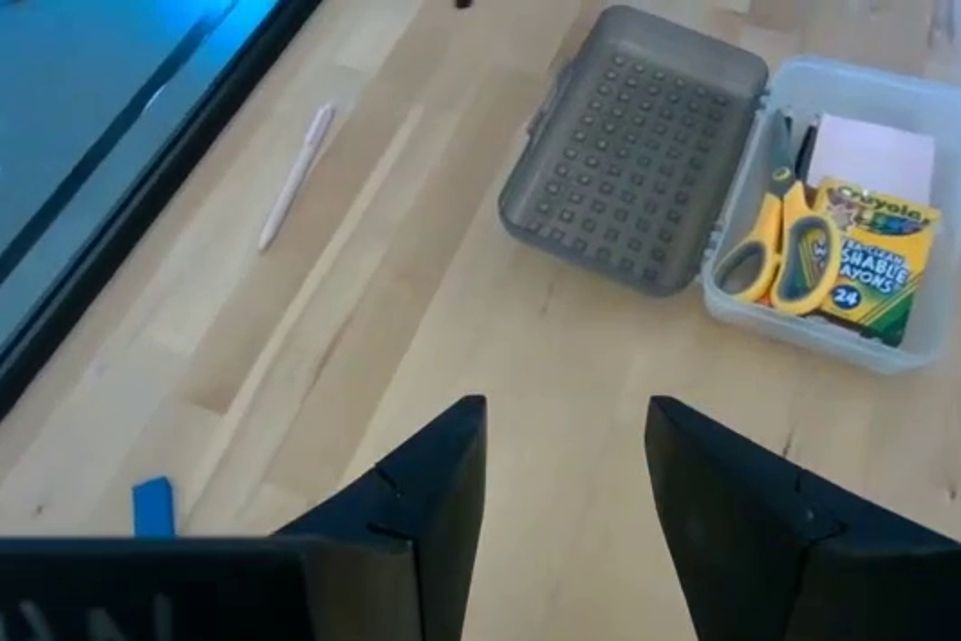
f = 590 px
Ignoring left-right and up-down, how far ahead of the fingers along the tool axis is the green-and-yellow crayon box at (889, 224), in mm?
Approx. 255 mm.
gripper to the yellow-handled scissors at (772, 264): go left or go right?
From what I can see, right.
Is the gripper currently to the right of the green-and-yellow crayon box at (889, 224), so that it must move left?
no
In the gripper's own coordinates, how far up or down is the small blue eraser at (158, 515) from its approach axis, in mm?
The gripper should go 163 mm down.
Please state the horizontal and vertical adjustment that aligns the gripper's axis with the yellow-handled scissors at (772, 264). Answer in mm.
It's 145 mm right and 26 mm down.
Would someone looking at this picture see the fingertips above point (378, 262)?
No.
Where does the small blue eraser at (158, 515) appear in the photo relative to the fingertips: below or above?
The small blue eraser at (158, 515) appears below the fingertips in the photo.
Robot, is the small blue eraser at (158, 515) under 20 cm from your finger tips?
no
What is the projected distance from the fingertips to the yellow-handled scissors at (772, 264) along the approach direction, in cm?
Close to 24.4 cm.
